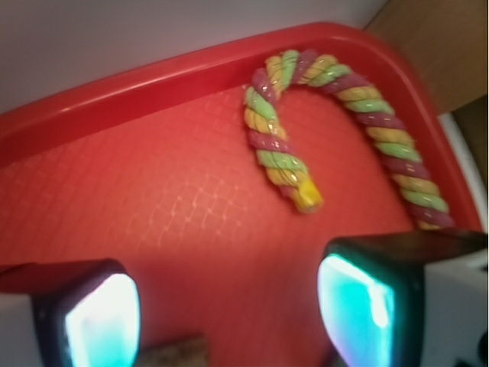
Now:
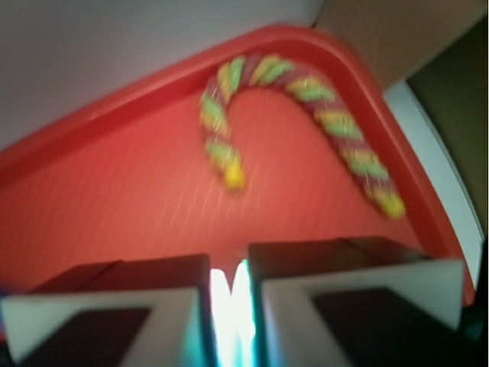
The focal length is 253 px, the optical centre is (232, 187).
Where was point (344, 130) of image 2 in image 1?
[404, 151]
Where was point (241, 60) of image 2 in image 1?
[295, 54]
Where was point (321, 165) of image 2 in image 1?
[372, 189]
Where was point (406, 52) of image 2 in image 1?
[480, 73]
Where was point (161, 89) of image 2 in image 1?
[192, 74]
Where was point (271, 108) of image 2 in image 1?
[319, 117]
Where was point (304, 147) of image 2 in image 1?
[354, 167]
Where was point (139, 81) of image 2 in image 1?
[163, 60]
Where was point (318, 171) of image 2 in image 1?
[370, 196]
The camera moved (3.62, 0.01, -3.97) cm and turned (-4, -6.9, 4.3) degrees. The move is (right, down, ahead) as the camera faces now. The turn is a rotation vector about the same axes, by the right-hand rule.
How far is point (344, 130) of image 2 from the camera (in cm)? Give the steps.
Same point in image 1: (404, 151)
Lens distortion: too large to triangulate
Depth ~ 15.8 cm
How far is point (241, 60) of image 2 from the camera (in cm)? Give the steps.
Same point in image 1: (295, 54)
Lens distortion: small
Corrected for the turn = (295, 54) rotated by (4, 6.9, -4.3) degrees = (320, 19)
Disparity in x = 320 - 241 = 79 px
Pixels from centre = 320 - 232 = 88 px
Depth = (focal length * move right - pixels from centre * move ahead) / disparity = (253 * 3.62 - 88 * (-3.97)) / 79 = (915.86 - (-349.36)) / 79 = 1265.22 / 79 = 16.0 cm
